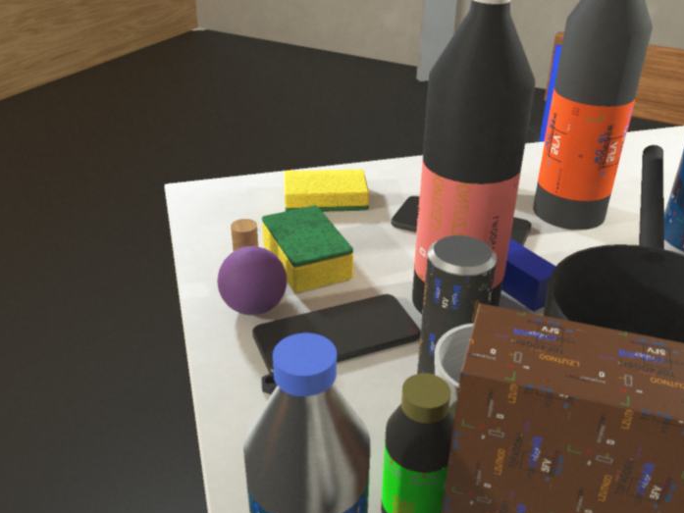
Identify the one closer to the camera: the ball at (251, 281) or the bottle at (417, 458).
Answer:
The bottle
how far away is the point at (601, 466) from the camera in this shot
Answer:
0.328 m
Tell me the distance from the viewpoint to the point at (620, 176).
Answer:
0.932 m
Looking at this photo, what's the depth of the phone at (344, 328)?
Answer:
0.644 m
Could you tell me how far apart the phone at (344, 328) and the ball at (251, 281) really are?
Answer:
0.097 m
